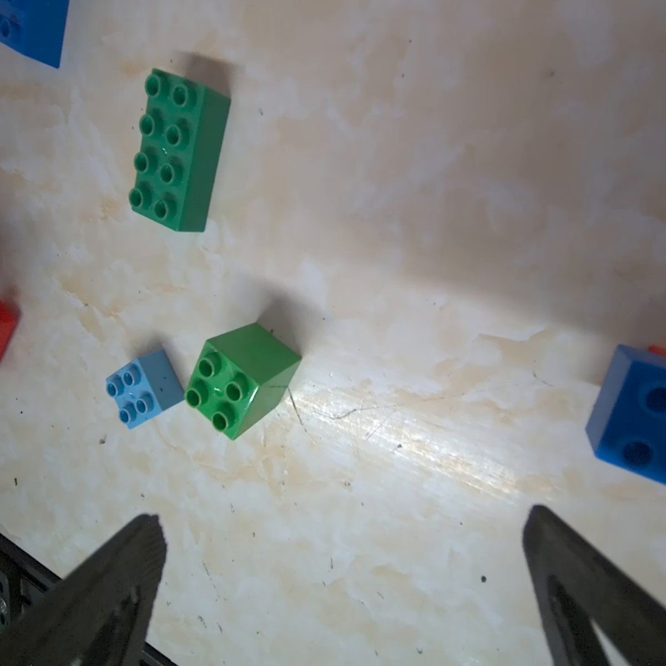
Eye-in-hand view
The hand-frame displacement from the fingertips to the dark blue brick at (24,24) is 17 cm left, 13 cm up and 18 cm forward.
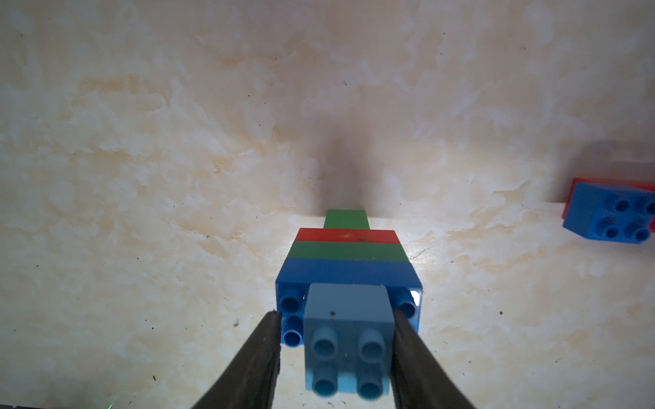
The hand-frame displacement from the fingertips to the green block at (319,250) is 1 cm left, 1 cm up and 4 cm forward.
